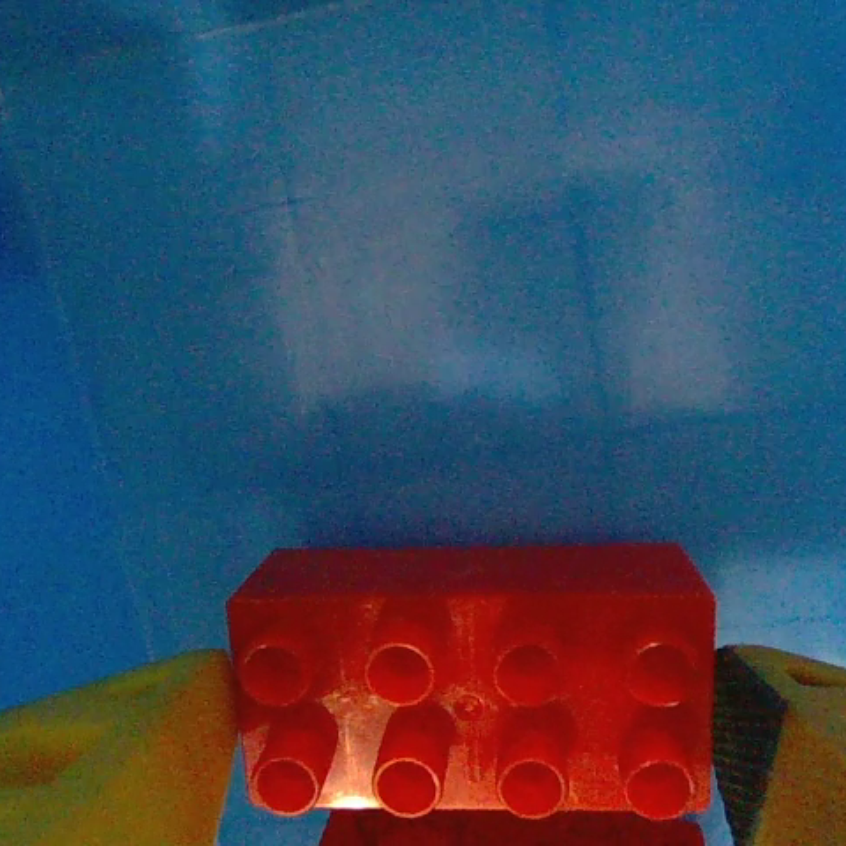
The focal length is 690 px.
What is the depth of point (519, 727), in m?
0.084
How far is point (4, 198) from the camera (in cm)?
10.3
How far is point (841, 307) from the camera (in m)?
0.098
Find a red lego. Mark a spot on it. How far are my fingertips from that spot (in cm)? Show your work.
Where the fingertips would meet: at (473, 686), depth ~ 9.3 cm
Red lego: at (527, 679), depth ~ 8.0 cm
Ahead = object depth - fingertip depth = 8.0 - 9.3 = -1.3 cm
Right of the fingertips ~ 0.6 cm
Down from the fingertips ~ -0.6 cm
Distance = sqrt(ahead**2 + right**2 + down**2) = sqrt((-1.3)**2 + 0.6**2 + (-0.6)**2) = 1.6 cm
